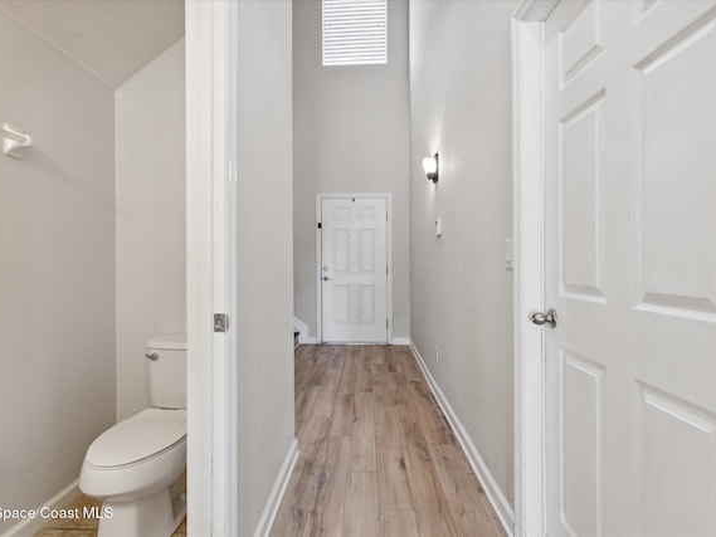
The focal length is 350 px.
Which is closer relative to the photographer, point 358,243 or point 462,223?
point 462,223

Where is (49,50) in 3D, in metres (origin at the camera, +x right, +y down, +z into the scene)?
(-1.39, -0.98, 1.50)

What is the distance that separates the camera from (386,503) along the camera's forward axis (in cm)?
154

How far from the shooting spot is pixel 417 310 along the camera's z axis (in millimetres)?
4074

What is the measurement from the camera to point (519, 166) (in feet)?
4.17

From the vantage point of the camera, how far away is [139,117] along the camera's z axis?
6.20ft

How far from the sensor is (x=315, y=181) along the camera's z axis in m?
4.78

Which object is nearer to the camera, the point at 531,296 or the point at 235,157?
the point at 235,157

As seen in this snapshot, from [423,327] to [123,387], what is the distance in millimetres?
2610

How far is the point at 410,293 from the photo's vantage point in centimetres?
462

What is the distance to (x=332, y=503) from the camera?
154cm

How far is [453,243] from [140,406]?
2129 mm

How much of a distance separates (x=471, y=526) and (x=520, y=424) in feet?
1.77

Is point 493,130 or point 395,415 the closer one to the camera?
point 493,130

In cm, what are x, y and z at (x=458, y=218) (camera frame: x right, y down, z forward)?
(63, -32, 221)

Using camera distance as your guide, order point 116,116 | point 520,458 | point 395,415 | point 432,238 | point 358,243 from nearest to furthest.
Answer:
point 520,458 → point 116,116 → point 395,415 → point 432,238 → point 358,243

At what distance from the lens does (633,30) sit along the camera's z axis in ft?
2.74

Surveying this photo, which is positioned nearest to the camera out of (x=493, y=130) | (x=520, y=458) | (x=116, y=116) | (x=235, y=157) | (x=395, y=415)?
(x=235, y=157)

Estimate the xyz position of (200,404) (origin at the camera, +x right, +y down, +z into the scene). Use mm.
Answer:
(-454, 390, 974)

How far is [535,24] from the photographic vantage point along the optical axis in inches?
49.6

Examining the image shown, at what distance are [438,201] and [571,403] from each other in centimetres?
198

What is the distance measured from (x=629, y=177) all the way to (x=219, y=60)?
1.13 metres

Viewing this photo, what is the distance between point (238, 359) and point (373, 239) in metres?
3.76
